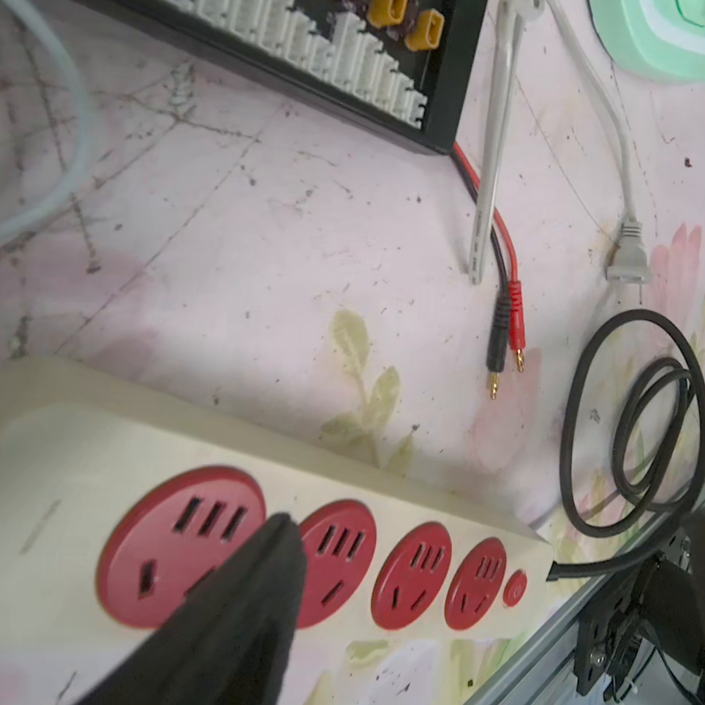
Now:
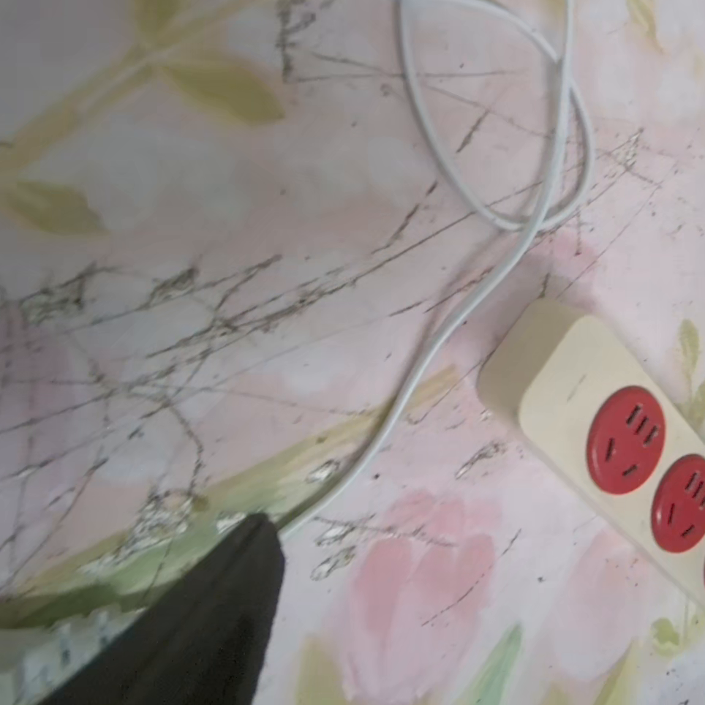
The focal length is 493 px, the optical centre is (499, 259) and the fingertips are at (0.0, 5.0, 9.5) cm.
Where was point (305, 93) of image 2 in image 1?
out of view
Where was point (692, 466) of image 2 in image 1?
[326, 522]
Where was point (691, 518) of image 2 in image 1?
[336, 575]
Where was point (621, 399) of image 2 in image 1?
[162, 503]
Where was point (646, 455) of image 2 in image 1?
[228, 549]
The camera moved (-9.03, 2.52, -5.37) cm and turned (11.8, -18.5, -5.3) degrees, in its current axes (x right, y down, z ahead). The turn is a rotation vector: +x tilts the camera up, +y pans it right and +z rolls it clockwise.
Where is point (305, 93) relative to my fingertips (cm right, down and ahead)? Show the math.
Match in image 1: out of view, so can't triangulate
Depth: about 14.7 cm
Right of the camera: about -5.8 cm
Down from the camera: about -4.7 cm
Offset = (right, down, depth) - fingertips = (-5.8, -4.7, 14.7) - (0.0, 5.0, 9.5) = (-5.8, -9.7, 5.2) cm
If I closed now, would that point be between the fingertips? no
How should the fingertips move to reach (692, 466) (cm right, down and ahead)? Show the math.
Match in image 1: (326, 522)
Lens distortion: small
Without the rotation = (326, 522) rotated by (-11.8, 18.5, 5.3) degrees = (451, 633)
Disparity in x = 451 - 692 = -241 px
Pixels from centre = 451 - 499 = -48 px
Depth = (focal length * move right - pixels from centre * move ahead) / disparity = (493 * (-9.03) - (-48) * (-5.37)) / (-241) = (-4451.79 - 257.76) / (-241) = -4709.55 / (-241) = 19.5 cm
Right of the camera: about 7.7 cm
Down from the camera: about 7.7 cm
Offset = (right, down, depth) - fingertips = (7.7, 7.7, 19.5) - (0.0, 5.0, 9.5) = (7.7, 2.7, 10.0) cm
If I closed now, would that point be between the fingertips? no
